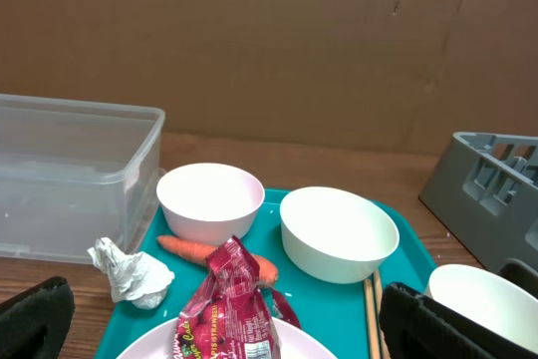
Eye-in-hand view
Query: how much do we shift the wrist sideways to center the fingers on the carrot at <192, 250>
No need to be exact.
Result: 3 centimeters to the left
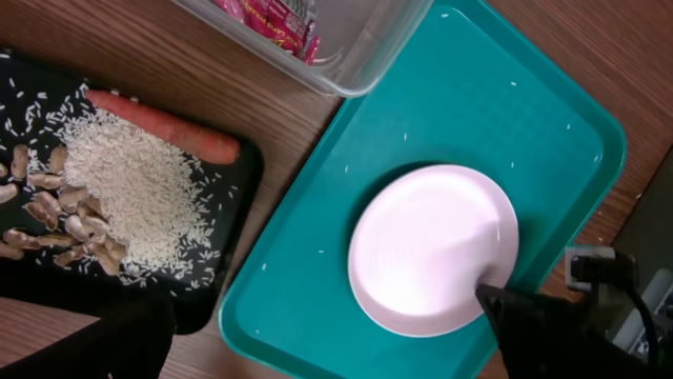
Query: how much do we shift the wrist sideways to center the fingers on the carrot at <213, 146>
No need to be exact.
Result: 10 centimeters to the left
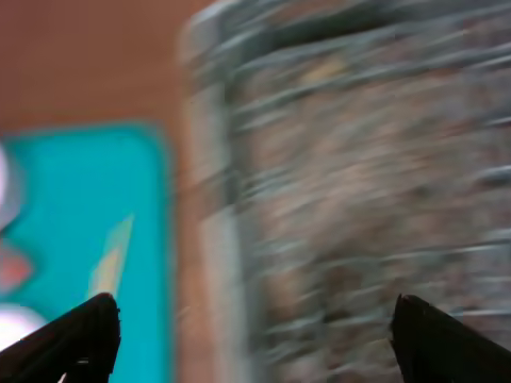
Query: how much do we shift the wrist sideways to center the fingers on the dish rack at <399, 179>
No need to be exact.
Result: 13 centimeters to the right
